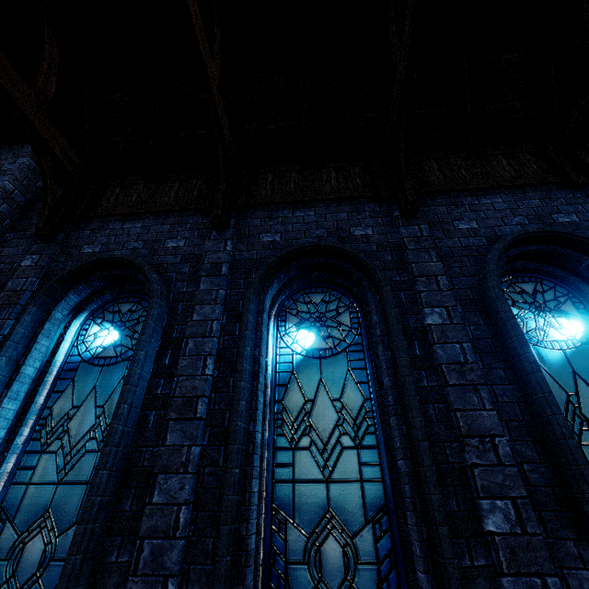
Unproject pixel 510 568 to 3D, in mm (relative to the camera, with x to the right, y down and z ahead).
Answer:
(1680, 2132, 2293)

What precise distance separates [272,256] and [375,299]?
1.64 meters

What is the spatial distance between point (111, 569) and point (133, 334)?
8.67ft

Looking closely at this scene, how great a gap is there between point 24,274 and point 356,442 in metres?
5.42

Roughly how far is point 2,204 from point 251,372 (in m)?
5.67

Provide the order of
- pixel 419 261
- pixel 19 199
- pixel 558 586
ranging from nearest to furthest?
pixel 558 586, pixel 419 261, pixel 19 199

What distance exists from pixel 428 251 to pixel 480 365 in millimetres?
1666

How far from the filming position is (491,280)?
357cm

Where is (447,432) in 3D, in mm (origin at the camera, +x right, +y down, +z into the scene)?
(1519, 1364, 2920)

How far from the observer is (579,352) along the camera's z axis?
3641mm

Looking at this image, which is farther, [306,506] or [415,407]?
[306,506]

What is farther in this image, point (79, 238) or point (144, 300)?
point (79, 238)

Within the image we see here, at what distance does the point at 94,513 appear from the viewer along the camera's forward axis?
2.60 meters

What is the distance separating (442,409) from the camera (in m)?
3.04

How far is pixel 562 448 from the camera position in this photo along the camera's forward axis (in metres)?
2.59

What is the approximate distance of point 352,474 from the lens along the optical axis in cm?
312

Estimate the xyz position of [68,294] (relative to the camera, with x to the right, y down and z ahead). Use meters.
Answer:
(-3.29, -0.01, 4.29)

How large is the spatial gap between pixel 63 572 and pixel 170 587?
0.85 metres

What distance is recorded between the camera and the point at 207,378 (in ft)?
11.1

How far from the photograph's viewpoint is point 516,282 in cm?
428

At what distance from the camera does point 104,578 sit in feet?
8.25

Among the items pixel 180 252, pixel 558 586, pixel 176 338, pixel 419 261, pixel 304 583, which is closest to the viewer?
pixel 558 586

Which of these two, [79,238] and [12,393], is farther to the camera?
[79,238]
